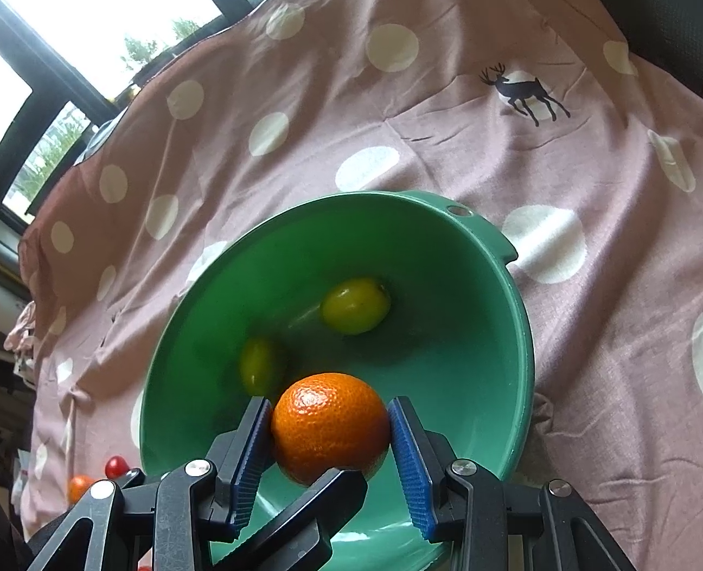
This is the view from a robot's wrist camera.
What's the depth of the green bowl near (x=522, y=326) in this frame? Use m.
Close to 0.102 meters.
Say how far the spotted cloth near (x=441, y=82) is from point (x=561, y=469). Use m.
Estimated: 0.380 meters.
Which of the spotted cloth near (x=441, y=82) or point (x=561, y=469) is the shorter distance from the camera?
Point (x=561, y=469) is in front.
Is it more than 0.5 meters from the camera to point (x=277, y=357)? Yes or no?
no
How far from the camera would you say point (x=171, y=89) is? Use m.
It's about 0.423 meters away.
